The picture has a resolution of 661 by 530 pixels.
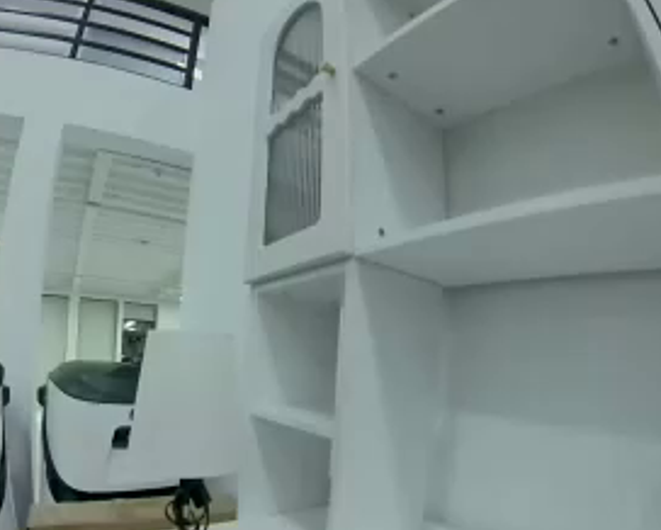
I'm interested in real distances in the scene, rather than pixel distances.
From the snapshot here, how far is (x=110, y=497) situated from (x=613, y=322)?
1.30 m

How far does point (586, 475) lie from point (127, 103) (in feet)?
7.71

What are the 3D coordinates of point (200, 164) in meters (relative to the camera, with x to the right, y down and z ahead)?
(-0.650, -0.539, 1.857)

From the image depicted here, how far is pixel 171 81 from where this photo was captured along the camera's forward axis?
2.19 meters

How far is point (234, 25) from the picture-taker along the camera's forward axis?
1.82 metres

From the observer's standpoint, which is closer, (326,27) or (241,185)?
(326,27)

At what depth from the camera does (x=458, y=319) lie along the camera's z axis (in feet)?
2.12

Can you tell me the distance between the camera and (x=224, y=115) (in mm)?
1706

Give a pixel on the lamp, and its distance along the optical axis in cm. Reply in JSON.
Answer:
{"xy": [188, 399], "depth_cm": 38.4}

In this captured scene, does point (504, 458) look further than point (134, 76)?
No

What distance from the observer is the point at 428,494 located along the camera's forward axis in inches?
23.17

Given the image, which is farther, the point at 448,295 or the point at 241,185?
the point at 241,185

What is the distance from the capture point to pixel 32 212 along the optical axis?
146.5cm

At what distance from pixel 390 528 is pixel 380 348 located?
298 mm

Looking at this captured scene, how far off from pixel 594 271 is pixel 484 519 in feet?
1.38

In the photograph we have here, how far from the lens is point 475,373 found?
0.60m

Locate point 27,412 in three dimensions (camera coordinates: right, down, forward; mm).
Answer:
(-1369, 594, 1232)

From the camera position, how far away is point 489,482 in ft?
1.70
